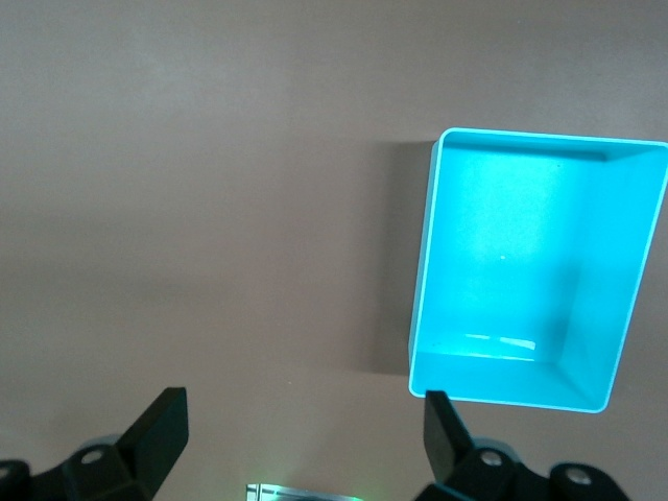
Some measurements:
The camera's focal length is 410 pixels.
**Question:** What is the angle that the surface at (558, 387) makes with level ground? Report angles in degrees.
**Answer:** 90°

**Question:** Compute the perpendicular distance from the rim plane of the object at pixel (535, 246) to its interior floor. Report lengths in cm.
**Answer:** 10.3 cm

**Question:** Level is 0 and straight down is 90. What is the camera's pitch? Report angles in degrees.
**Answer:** 76°

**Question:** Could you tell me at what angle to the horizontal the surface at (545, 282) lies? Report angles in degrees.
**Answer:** 1°

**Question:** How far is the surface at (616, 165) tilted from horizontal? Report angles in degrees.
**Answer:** 90°

